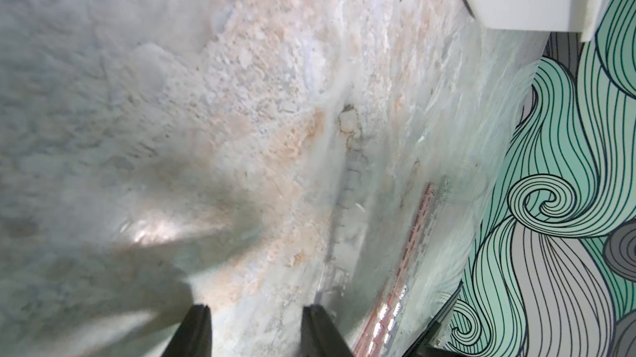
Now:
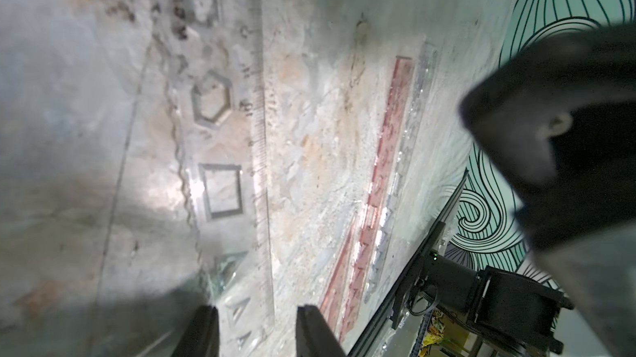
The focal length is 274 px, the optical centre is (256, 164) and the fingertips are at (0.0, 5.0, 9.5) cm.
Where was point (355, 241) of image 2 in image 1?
[384, 301]
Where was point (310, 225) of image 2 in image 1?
[370, 273]
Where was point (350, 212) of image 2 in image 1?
[387, 276]
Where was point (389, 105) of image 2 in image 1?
[420, 209]
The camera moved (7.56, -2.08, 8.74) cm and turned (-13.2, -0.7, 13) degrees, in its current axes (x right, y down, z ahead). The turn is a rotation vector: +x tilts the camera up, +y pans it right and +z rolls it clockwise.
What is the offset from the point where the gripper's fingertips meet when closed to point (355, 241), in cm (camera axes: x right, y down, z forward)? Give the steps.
Match in image 1: (384, 301)
Lens distortion: small
Without the rotation = (384, 301) rotated by (13.2, 0.7, -13) degrees = (398, 201)
Shift in x = 398 - 355 = 43 px
Pixels from centre = 398 - 256 = 142 px
Depth = (focal length * move right - pixels from centre * move ahead) / shift = (274 * 7.56 - 142 * 8.74) / 43 = (2071.44 - 1241.08) / 43 = 830.36 / 43 = 19.3 cm
Right of the camera ≈ 7.0 cm
Down from the camera ≈ 5.1 cm
Offset = (right, down, depth) - fingertips = (7.0, 5.1, 19.3) - (0.0, 5.0, 9.5) = (7.0, 0.1, 9.8) cm
Is that point where the fingertips would close? no
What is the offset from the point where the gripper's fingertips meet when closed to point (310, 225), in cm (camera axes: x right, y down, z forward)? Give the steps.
Match in image 1: (370, 273)
Lens distortion: small
Without the rotation = (370, 273) rotated by (13.2, 0.7, -13) degrees = (382, 179)
Shift in x = 382 - 310 = 72 px
Pixels from centre = 382 - 256 = 126 px
Depth = (focal length * move right - pixels from centre * move ahead) / shift = (274 * 7.56 - 126 * 8.74) / 72 = (2071.44 - 1101.24) / 72 = 970.2 / 72 = 13.5 cm
Right of the camera ≈ 2.7 cm
Down from the camera ≈ 2.8 cm
Offset = (right, down, depth) - fingertips = (2.7, 2.8, 13.5) - (0.0, 5.0, 9.5) = (2.7, -2.2, 4.0) cm
Is that point where the fingertips would close? no
